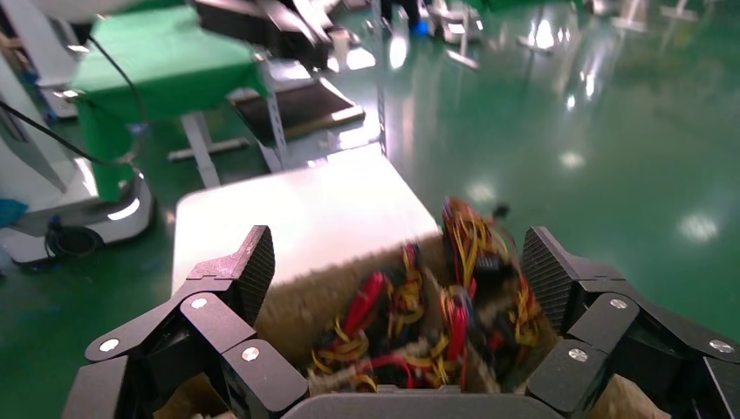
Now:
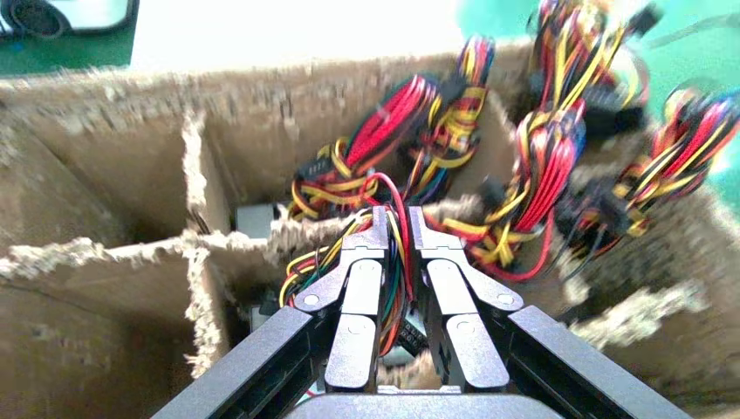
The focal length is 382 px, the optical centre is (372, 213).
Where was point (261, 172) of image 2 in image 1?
[290, 348]
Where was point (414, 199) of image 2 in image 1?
[395, 344]
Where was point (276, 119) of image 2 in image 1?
[297, 314]
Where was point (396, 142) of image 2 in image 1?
[375, 310]
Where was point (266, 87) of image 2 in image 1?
[289, 297]
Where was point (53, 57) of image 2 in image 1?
[86, 269]
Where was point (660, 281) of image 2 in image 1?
hidden
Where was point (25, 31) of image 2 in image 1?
[65, 253]
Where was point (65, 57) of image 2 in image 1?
[97, 267]
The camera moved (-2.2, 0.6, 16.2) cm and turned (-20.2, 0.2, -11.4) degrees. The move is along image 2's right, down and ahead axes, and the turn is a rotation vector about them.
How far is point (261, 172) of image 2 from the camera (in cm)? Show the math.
Match in image 1: (290, 348)
Lens distortion: small
With the camera's turn undone = (290, 348) rotated by (20.2, -0.2, 11.4) degrees = (282, 191)
Parallax in x = 282 − 261 = 21 px
Pixels from centre = 282 − 372 = -90 px
Depth = (focal length × move right − pixels from centre × move ahead) ÷ parallax = (382 × (-2.2) − (-90) × 16.2) ÷ 21 = (-840.4 − (-1458)) ÷ 21 = 617.6 ÷ 21 = 29.4 cm
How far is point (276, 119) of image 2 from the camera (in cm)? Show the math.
Match in image 1: (297, 314)
Lens distortion: small
With the camera's turn undone = (297, 314) rotated by (20.2, -0.2, 11.4) degrees = (293, 161)
Parallax in y = 161 − 119 = 42 px
Pixels from centre = 161 − 213 = -52 px
Depth = (focal length × move down − pixels from centre × move ahead) ÷ parallax = (382 × 0.6 − (-52) × 16.2) ÷ 42 = (229.2 − (-842.4)) ÷ 42 = 1071.6 ÷ 42 = 25.5 cm
